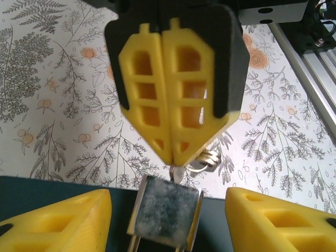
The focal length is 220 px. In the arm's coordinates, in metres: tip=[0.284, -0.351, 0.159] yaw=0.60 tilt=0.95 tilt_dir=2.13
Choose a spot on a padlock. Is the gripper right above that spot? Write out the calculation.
Padlock: at (164, 215)
Spot straight below the gripper: (168, 198)
Offset right in the picture ≈ -0.002 m
Offset up in the picture ≈ -0.006 m
Picture right, in the arm's axes = (cos(yaw), sin(yaw)) = (cos(0.60), sin(0.60)) = (0.825, 0.565)
Picture up, in the arm's axes = (-sin(yaw), cos(yaw)) = (-0.565, 0.825)
Move = offset right × picture right + offset up × picture up = -0.002 × (0.825, 0.565) + (-0.006) × (-0.565, 0.825) = (0.002, -0.006) m
Target = tip + move = (0.284, -0.351) + (0.002, -0.006) = (0.286, -0.357) m
Length of the move = √(0.002² + (-0.006)²) = 0.006 m
Lined up (within 0.02 m)? 0.006 < 0.02, so yes
